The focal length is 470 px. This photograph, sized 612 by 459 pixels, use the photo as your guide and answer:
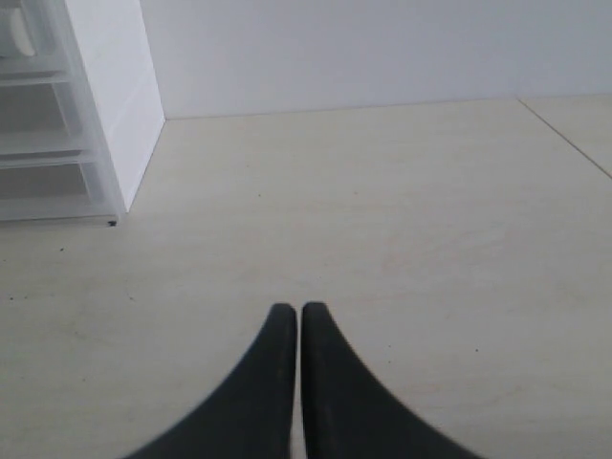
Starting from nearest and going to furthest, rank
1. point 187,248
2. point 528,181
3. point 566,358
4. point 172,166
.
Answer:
point 566,358, point 187,248, point 528,181, point 172,166

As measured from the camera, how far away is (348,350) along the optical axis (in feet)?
0.30

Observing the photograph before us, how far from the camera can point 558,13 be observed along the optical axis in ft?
2.04

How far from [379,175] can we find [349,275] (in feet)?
0.56

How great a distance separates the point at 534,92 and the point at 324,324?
27.29 inches

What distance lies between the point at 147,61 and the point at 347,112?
0.900ft

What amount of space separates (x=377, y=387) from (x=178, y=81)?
62.1cm

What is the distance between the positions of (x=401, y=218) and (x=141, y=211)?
26.1 cm

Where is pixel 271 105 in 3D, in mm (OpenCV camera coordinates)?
(-48, -147, 667)

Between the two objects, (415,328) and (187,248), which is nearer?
(415,328)

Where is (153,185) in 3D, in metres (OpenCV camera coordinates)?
(-0.168, -0.027, 0.526)

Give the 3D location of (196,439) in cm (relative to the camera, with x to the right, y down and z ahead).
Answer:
(-1.4, 3.0, 6.2)

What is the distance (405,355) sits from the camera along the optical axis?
1.061 feet

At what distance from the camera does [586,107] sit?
2.174ft

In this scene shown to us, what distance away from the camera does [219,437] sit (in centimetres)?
6.3

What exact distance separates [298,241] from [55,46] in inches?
10.03

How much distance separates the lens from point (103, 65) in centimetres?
43.8

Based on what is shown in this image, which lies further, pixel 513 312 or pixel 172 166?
pixel 172 166

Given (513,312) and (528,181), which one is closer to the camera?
(513,312)

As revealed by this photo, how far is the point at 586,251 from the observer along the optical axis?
40.8 centimetres

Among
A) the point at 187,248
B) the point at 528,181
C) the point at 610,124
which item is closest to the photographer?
the point at 187,248

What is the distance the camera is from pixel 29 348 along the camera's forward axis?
0.34m

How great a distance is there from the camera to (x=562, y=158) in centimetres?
54.1
